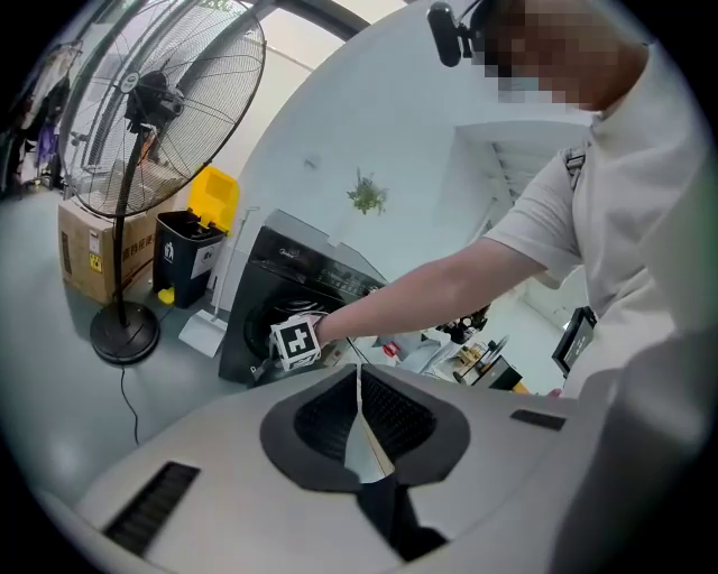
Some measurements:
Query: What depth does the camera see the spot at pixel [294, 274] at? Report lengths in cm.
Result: approx. 55.1 cm
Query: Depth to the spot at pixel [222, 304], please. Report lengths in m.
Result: approx. 1.050 m
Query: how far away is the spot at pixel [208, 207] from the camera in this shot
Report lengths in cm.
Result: approx. 84.6 cm
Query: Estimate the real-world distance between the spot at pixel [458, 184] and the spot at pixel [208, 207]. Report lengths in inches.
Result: approx. 86.4 in
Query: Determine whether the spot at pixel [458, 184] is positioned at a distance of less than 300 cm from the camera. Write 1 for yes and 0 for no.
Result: 1
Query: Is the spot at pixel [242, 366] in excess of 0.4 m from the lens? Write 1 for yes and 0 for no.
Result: 1
